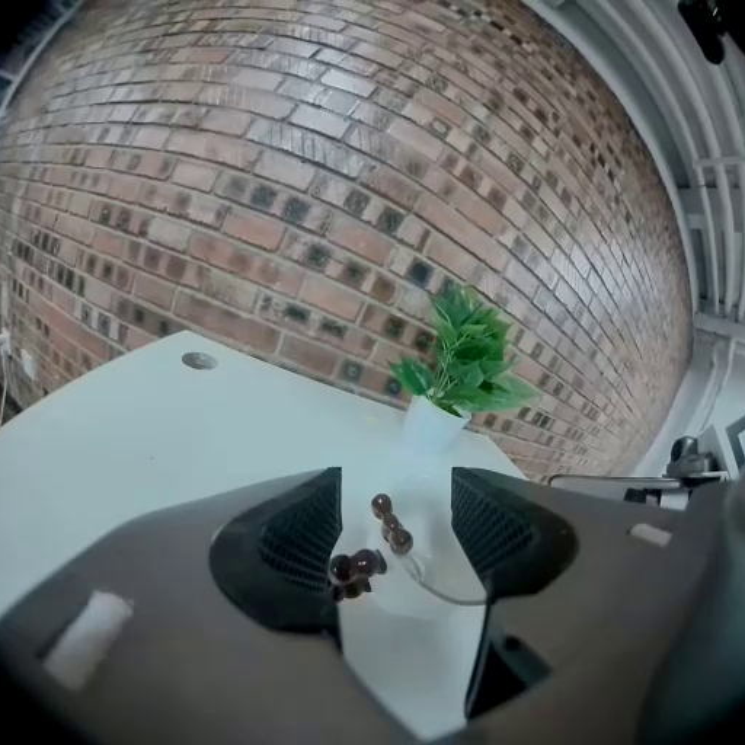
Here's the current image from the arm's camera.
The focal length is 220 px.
| the white pot at column 429, row 428 aperture needed | 4 inches. |
| the white pot at column 429, row 428 z-depth | 13 inches. |
